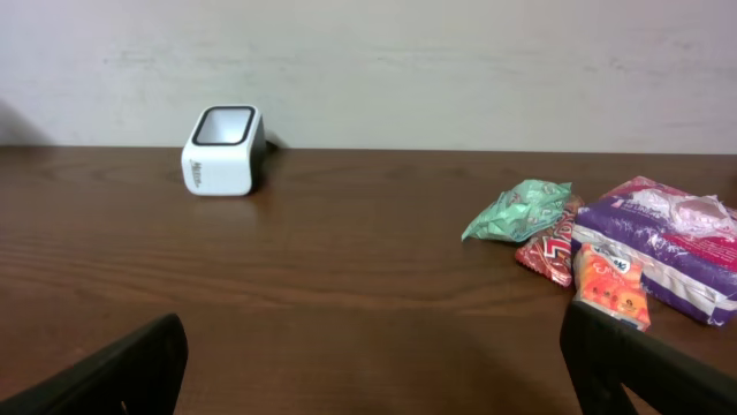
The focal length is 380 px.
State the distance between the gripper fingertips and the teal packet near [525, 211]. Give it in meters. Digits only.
0.325
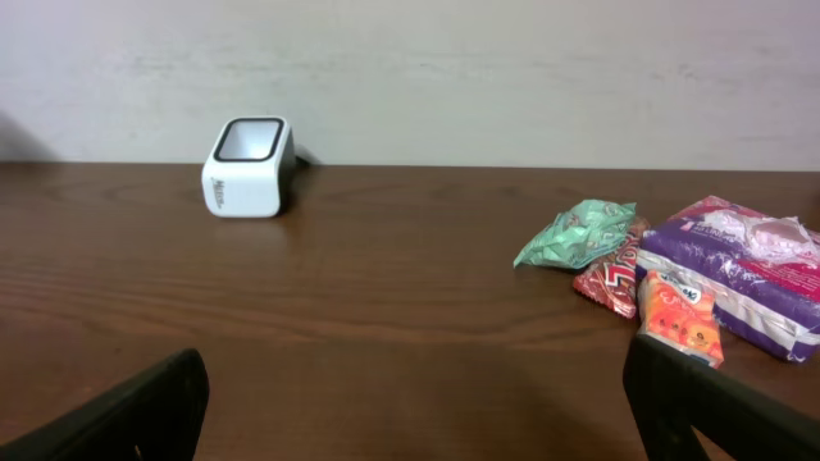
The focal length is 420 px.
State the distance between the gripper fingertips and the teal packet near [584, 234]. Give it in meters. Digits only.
0.324
